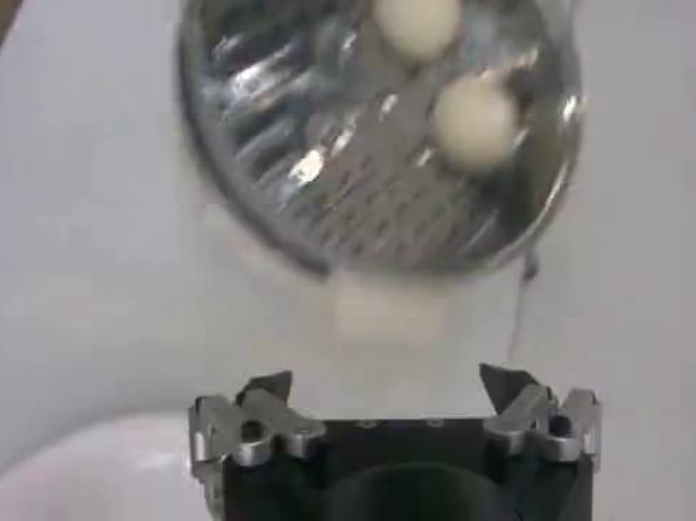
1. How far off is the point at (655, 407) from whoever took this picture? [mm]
391 mm.
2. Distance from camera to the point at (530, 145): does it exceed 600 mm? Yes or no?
No.
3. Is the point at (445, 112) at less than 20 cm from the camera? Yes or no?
No.
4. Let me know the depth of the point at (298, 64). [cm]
34.3 cm.
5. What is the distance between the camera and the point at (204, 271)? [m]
0.445 m.
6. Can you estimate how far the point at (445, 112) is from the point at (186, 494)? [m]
0.395 m.
